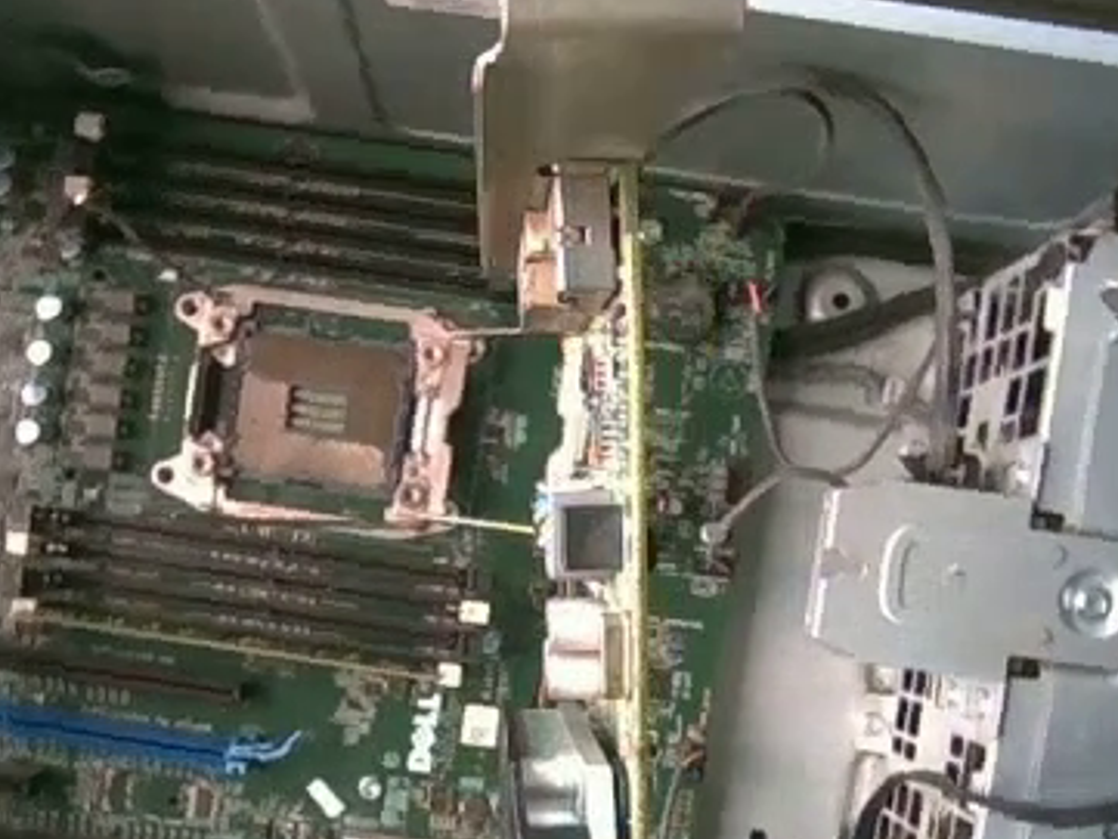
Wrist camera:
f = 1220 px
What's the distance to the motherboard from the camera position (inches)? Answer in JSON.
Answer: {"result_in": 15.9}
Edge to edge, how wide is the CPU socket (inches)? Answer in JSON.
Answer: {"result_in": 3.4}
